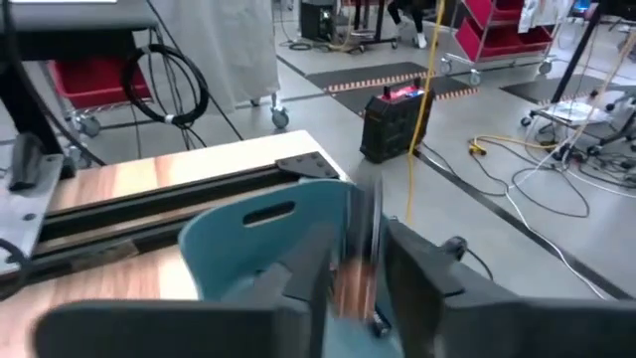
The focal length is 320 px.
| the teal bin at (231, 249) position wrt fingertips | Left by 0.08 meters / down by 0.09 meters / forward by 0.13 meters |
